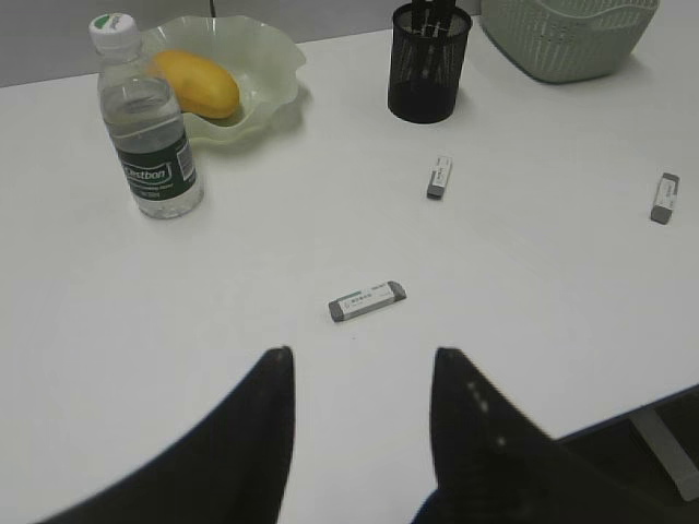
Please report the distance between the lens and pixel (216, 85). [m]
0.565 m.
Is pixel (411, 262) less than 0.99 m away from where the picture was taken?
Yep.
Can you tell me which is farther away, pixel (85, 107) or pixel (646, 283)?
Pixel (85, 107).
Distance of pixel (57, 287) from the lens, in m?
0.433 m.
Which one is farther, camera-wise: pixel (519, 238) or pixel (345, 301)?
Pixel (519, 238).
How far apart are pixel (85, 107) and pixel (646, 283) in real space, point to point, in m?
0.601 m.
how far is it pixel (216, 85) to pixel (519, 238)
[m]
0.345 m.
